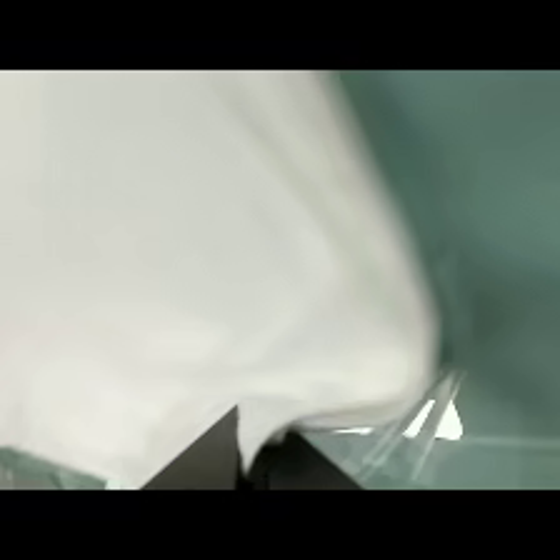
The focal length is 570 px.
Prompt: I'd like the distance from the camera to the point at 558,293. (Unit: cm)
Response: 13.1 cm

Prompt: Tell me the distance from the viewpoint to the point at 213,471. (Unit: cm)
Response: 13.9 cm

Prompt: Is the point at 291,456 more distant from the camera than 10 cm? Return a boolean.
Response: True

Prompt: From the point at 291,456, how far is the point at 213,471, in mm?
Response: 22 mm

